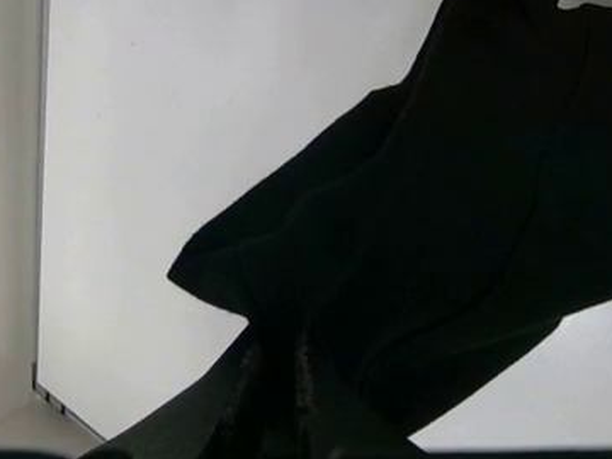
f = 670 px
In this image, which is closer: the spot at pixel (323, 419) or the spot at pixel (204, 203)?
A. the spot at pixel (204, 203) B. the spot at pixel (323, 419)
B
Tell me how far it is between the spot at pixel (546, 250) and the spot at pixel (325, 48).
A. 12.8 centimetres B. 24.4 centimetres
B
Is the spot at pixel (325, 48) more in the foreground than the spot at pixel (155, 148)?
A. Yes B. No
A
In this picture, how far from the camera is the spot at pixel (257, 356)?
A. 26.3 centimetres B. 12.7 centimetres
B
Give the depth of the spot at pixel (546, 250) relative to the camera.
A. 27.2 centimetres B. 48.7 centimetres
A
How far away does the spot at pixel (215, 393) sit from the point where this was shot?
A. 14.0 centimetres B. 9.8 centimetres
B
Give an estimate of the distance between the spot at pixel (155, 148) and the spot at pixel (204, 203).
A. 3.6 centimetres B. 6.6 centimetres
B
